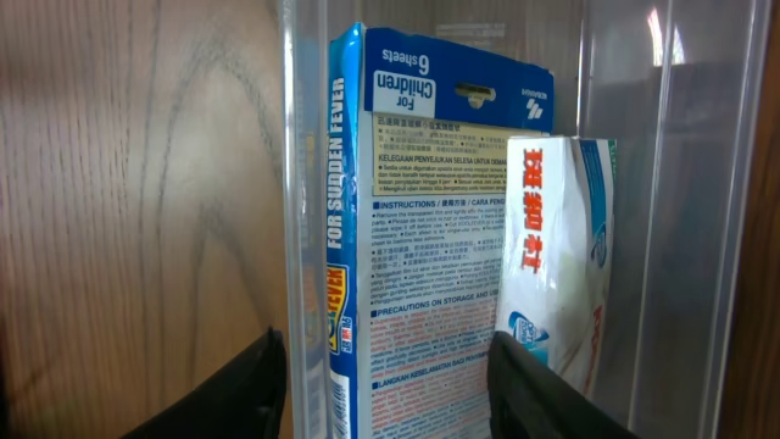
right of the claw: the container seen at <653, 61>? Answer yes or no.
Yes.
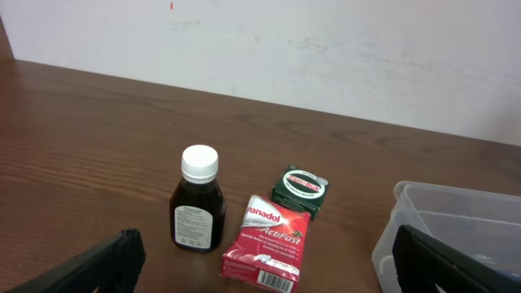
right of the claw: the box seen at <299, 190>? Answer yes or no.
Yes.
